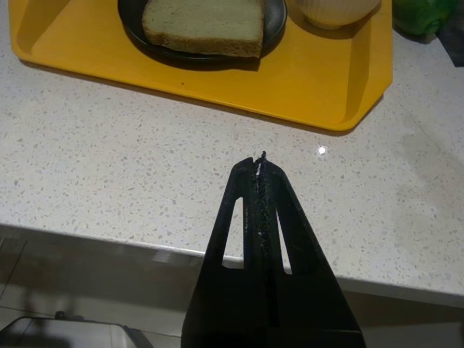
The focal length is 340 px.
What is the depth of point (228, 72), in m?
0.37
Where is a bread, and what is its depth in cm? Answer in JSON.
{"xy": [195, 26], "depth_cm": 33.0}
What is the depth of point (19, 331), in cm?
76.0
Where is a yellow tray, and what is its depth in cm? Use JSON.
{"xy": [317, 83], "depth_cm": 36.7}
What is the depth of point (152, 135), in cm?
31.8
